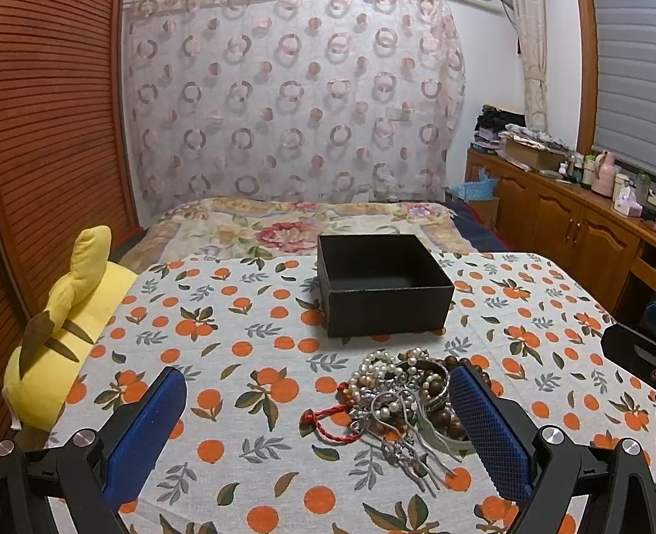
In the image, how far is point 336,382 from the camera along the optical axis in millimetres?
274

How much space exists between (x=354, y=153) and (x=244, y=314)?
1971 mm

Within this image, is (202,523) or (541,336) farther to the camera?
(541,336)

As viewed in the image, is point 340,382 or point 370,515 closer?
point 370,515

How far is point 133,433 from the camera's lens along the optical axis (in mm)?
67

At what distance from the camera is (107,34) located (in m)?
0.766

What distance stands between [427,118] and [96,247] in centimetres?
213.2

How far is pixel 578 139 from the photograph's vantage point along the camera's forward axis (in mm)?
1491

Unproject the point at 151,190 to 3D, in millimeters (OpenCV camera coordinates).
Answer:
(-1246, -552, 2029)

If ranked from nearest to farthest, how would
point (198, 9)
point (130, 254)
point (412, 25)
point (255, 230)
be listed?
point (130, 254), point (255, 230), point (198, 9), point (412, 25)

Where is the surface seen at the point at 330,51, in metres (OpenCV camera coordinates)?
(0.027, -1.389, 1.778)

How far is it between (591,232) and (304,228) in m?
1.331

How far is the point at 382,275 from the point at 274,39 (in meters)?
1.977

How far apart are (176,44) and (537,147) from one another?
227.5 cm

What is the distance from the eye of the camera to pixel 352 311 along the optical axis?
310 millimetres

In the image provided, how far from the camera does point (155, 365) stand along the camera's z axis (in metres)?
0.275

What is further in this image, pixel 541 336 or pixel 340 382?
pixel 541 336

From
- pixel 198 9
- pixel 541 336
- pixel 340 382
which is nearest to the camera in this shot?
pixel 340 382

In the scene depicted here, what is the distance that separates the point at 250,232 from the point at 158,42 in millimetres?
1575

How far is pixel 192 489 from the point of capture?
0.174m

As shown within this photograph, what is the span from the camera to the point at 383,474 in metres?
0.196

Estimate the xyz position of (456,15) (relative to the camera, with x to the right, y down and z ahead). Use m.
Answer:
(0.931, -1.801, 1.687)

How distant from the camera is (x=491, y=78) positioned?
6.254 ft
